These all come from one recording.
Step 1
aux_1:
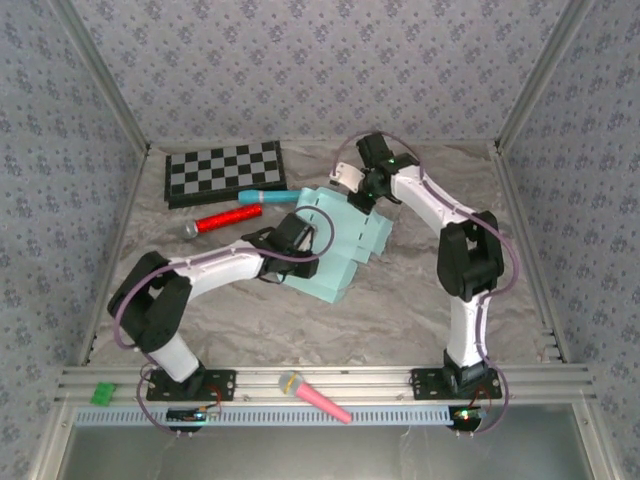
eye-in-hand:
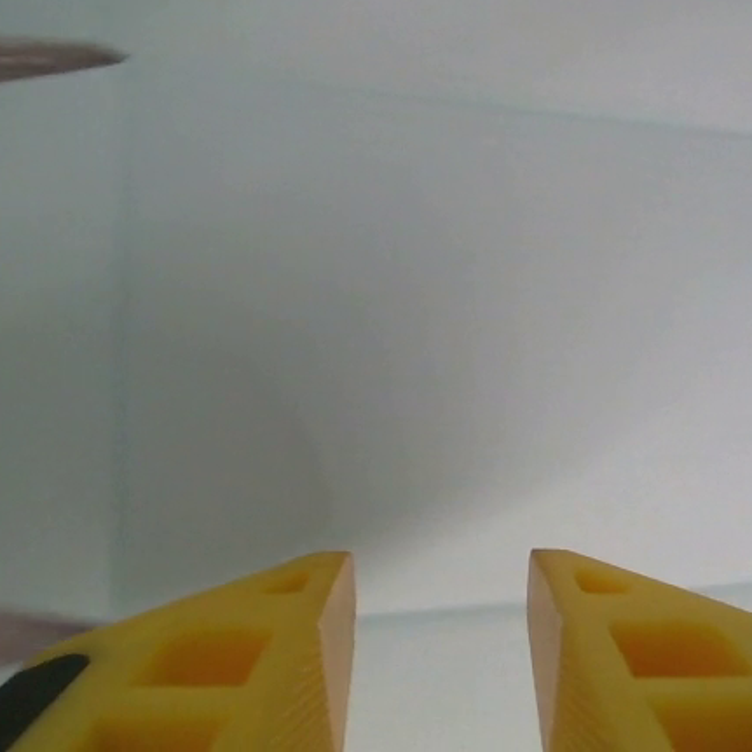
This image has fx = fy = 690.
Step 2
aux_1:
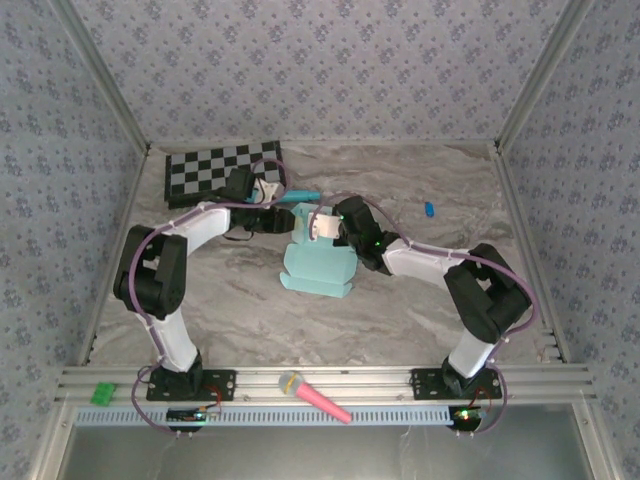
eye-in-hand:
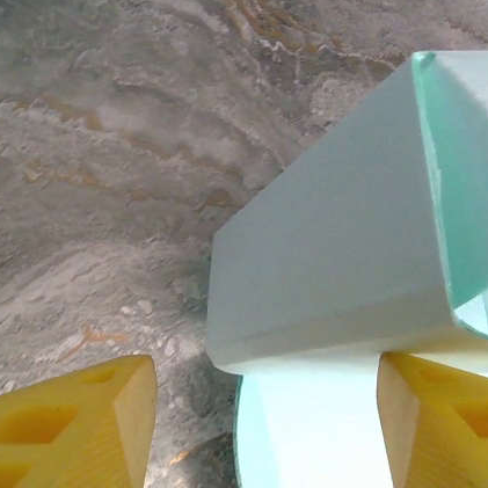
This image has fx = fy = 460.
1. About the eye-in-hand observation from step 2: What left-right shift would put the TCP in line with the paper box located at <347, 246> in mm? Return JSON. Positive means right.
{"right_mm": 16}
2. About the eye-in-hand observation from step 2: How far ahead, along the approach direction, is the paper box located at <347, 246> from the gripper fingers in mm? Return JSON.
{"result_mm": 9}
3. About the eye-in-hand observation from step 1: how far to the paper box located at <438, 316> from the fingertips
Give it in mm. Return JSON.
{"result_mm": 60}
